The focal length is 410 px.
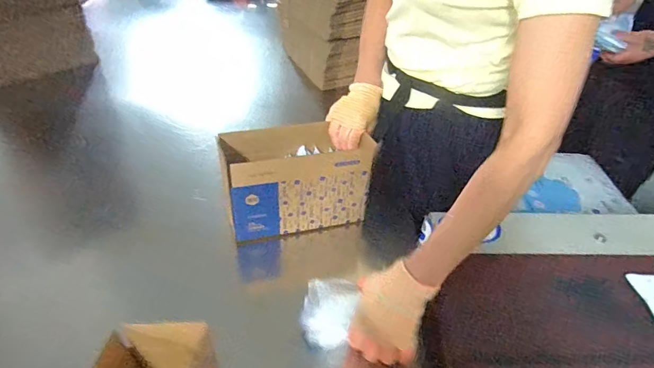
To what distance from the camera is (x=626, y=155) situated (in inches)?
48.43

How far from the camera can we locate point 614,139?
120.3 cm

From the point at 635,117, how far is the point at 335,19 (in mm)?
889

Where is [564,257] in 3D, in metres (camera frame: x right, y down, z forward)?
(0.365, 0.114, 0.630)

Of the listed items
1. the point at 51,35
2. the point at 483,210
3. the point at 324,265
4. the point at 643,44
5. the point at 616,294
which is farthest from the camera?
the point at 51,35

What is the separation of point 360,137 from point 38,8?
3.227 ft

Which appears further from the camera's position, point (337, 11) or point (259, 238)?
point (337, 11)

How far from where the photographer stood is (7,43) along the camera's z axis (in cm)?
107.3

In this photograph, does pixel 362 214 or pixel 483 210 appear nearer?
pixel 483 210

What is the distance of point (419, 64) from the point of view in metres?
0.662

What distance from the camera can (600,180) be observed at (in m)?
1.153

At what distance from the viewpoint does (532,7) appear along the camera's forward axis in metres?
0.460

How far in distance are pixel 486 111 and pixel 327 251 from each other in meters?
0.382

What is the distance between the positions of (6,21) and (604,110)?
162.8 cm

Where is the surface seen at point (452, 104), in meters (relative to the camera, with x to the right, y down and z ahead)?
(0.207, -0.131, 0.676)

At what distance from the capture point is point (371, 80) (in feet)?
2.593

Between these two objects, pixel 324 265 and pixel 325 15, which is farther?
pixel 325 15

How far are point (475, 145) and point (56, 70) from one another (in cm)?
121.8

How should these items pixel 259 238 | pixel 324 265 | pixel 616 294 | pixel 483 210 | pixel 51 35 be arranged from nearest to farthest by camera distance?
pixel 483 210, pixel 616 294, pixel 259 238, pixel 324 265, pixel 51 35

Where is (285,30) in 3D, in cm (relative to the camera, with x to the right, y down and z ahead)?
(-12.9, -47.5, 126.5)

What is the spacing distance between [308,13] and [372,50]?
0.411 metres

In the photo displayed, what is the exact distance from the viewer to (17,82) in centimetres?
116.2

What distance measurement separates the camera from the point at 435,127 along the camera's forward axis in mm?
709
